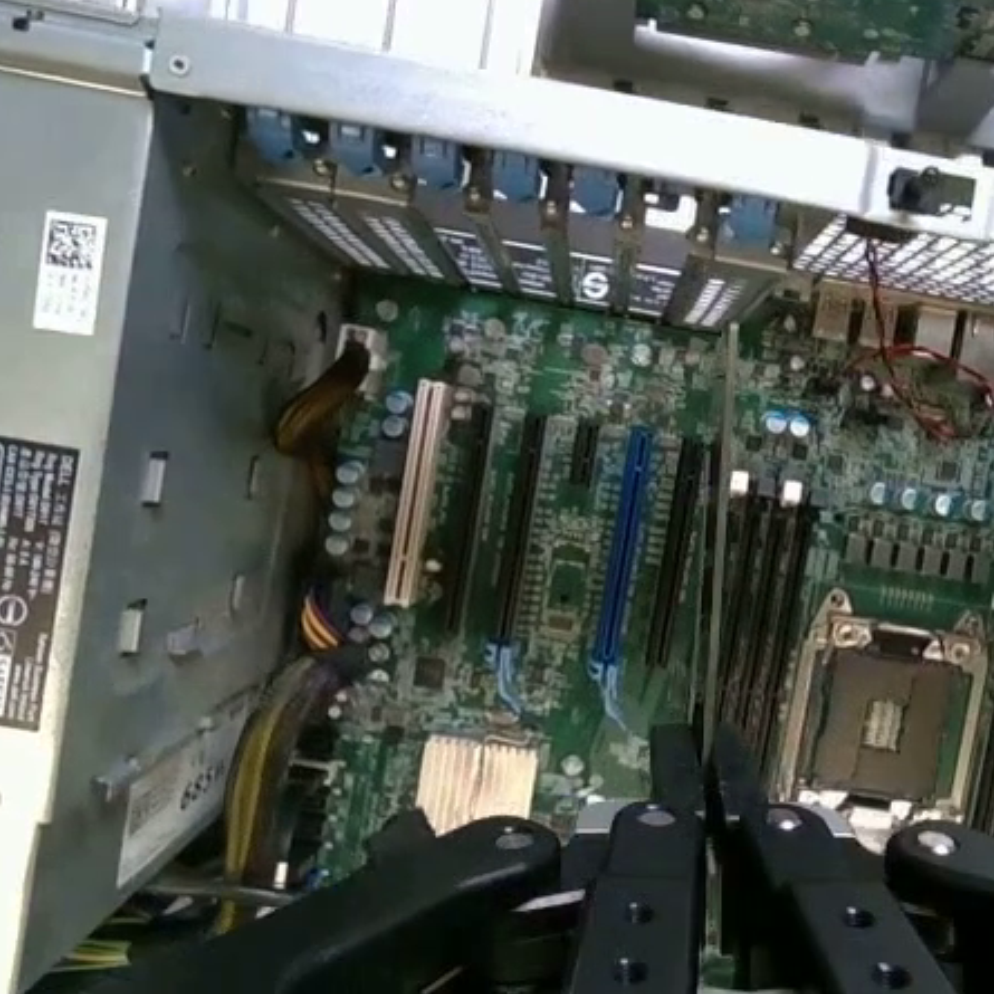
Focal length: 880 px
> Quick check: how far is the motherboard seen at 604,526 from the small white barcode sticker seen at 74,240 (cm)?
Just about 20.5 centimetres.
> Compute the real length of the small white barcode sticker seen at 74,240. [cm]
I make the small white barcode sticker seen at 74,240 about 2.6 centimetres.
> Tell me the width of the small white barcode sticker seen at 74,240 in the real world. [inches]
Best guess: 0.5 inches.
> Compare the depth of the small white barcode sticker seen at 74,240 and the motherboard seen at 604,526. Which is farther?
The motherboard.
